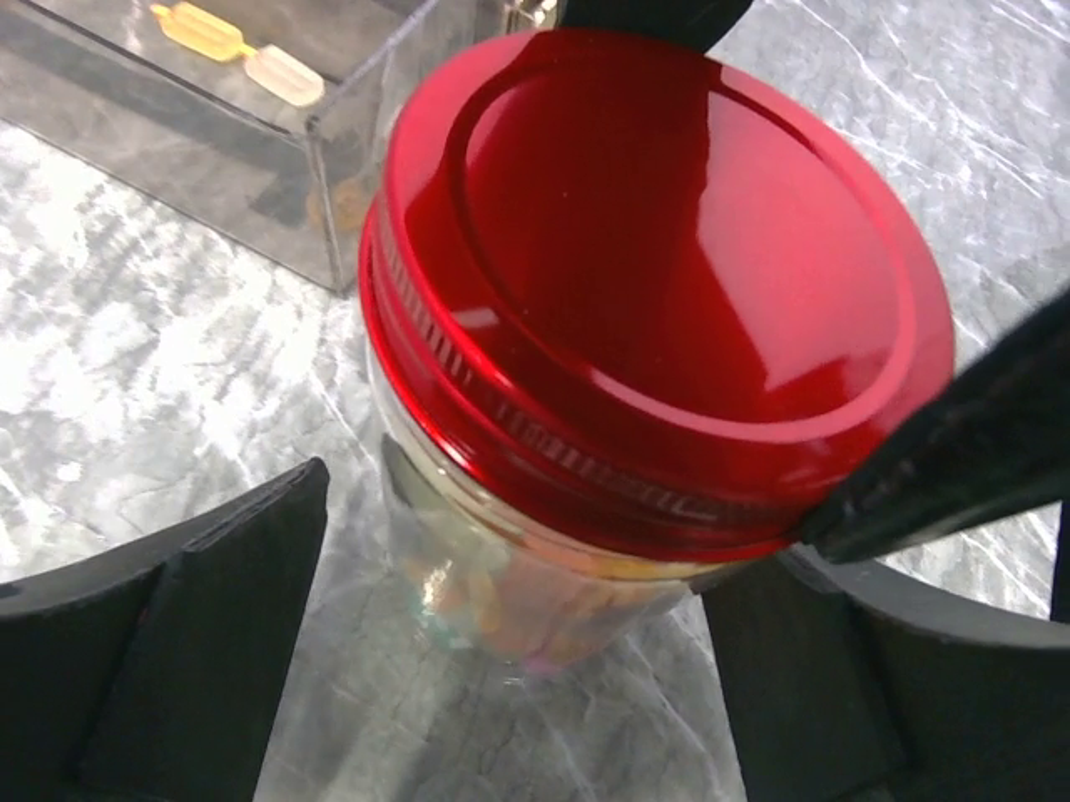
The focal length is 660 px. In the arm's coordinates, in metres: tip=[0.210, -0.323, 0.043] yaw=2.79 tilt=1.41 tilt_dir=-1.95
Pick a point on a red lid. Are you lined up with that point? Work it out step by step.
Red lid: pixel (656, 304)
Spot straight below the gripper: (506, 482)
Gap right in the image ≈ 0.001 m
Gap up in the image ≈ -0.021 m (measured in the arm's xy plane; from this camera angle, the point appears above the landing spot)
Image right, in the arm's axes = (cos(yaw), sin(yaw)) = (cos(2.79), sin(2.79)) = (-0.939, 0.344)
Image up, in the arm's axes = (-sin(yaw), cos(yaw)) = (-0.344, -0.939)
Move = gap right × image right + gap up × image up = 0.001 × (-0.939, 0.344) + (-0.021) × (-0.344, -0.939) = (0.006, 0.020) m
Target = tip + move = (0.210, -0.323) + (0.006, 0.020) = (0.216, -0.303) m
Length of the move = √(0.006² + 0.020²) = 0.021 m
Lined up (within 0.02 m)? 0.021 ≥ 0.02, so no
